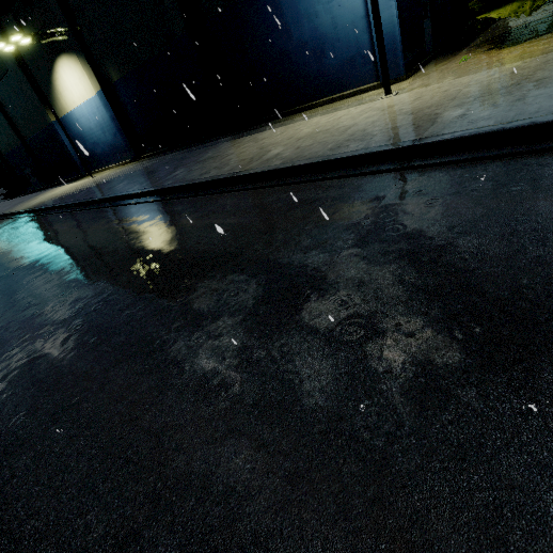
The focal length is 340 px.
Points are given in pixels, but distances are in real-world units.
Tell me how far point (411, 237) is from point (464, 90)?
6.23 metres

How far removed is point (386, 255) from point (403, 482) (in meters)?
2.46

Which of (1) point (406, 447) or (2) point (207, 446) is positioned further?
(2) point (207, 446)

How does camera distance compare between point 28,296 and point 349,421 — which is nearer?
point 349,421

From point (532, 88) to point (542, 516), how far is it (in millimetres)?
7467

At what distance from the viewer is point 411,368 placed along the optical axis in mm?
2584

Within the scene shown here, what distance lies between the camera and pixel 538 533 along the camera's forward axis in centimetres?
165

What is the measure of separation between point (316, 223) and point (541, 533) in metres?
4.19

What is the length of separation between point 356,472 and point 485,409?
0.88 metres

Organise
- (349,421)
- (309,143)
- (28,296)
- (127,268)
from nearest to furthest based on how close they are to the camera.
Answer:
(349,421) → (127,268) → (28,296) → (309,143)

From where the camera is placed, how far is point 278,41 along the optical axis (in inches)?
614

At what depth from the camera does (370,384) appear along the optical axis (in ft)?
8.44

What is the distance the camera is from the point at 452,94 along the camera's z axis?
825cm

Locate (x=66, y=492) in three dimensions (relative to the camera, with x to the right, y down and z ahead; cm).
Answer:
(-164, 169, 256)

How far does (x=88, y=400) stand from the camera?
3.42 m

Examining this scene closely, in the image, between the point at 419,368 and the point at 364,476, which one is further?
the point at 419,368

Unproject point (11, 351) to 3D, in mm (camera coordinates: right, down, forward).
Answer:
(-4077, 1158, 4972)

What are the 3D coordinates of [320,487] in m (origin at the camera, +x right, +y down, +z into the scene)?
(0.26, 1.26, 2.07)

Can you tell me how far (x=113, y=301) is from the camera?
530cm

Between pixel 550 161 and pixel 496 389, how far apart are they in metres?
3.75

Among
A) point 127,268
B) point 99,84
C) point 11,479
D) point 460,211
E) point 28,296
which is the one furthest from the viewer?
point 99,84

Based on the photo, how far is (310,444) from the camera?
7.60ft

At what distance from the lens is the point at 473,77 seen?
902 centimetres
